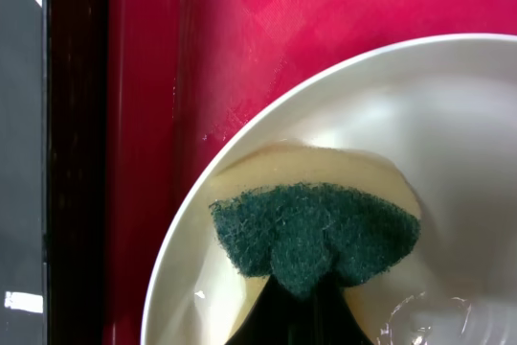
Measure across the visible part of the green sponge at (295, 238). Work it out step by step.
Actual size ~ 5.2 cm
Edge pixels: (229, 256), (405, 211)
Apparent size = sqrt((405 - 229)**2 + (256 - 211)**2) = 182 px
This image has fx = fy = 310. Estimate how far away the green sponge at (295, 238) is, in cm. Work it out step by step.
Distance from the camera = focal length * actual size / apparent size = 310 * 5.2 / 182 = 8.9 cm
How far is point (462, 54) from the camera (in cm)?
8.9
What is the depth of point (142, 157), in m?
0.089
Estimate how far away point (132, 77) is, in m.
0.082
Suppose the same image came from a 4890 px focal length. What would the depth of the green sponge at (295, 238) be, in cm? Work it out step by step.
Distance from the camera = focal length * actual size / apparent size = 4890 * 5.2 / 182 = 139.7 cm
